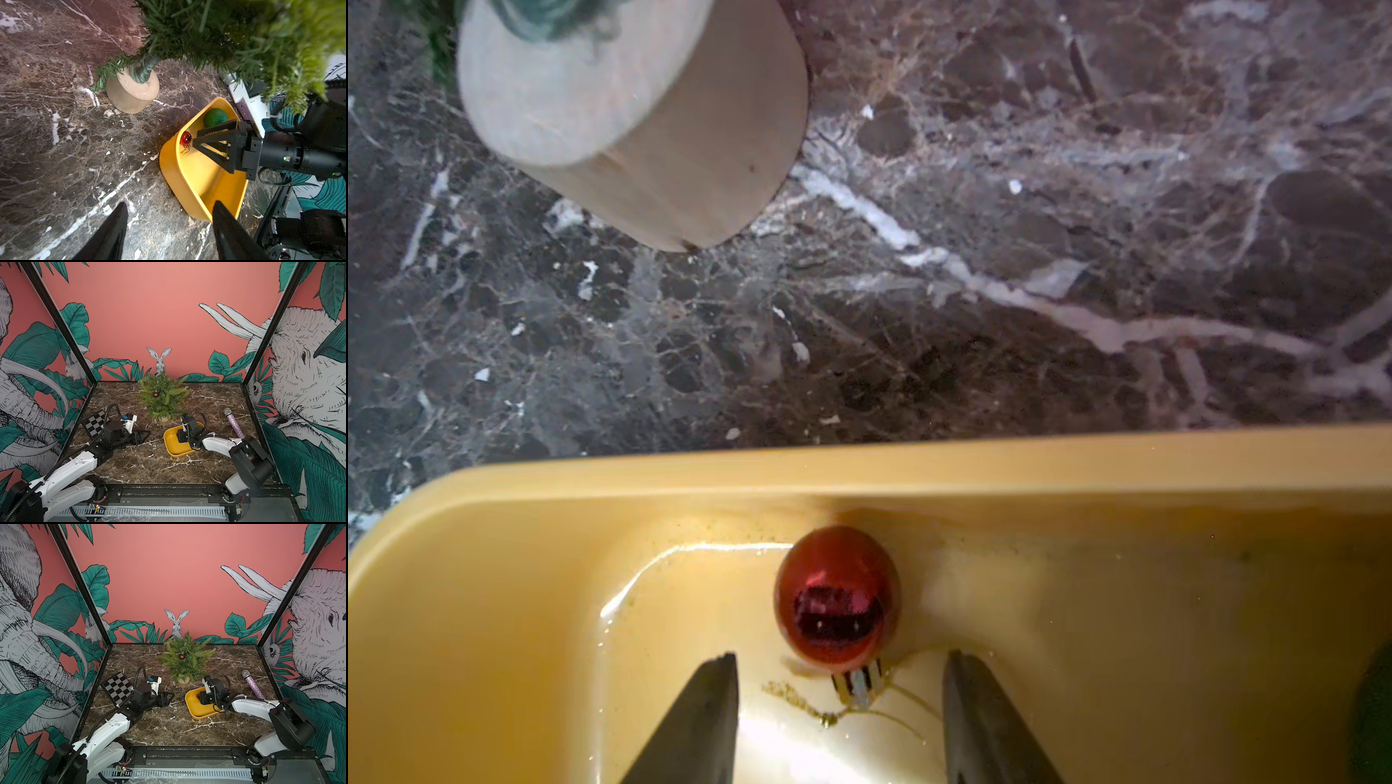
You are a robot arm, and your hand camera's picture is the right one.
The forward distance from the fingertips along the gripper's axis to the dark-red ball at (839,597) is 0.6 inches.
